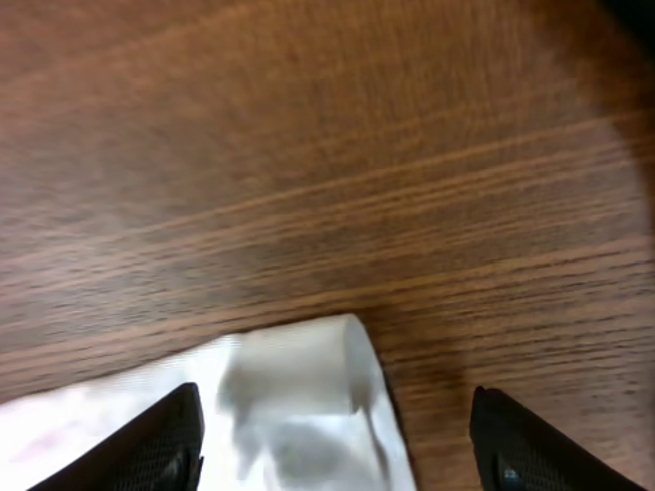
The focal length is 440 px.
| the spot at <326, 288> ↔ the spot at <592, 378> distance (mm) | 64 |
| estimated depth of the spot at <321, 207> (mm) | 105 |
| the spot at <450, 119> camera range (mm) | 99 |
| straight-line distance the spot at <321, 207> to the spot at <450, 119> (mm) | 36 |
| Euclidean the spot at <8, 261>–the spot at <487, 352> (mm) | 123 |
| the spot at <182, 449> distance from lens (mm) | 83 |
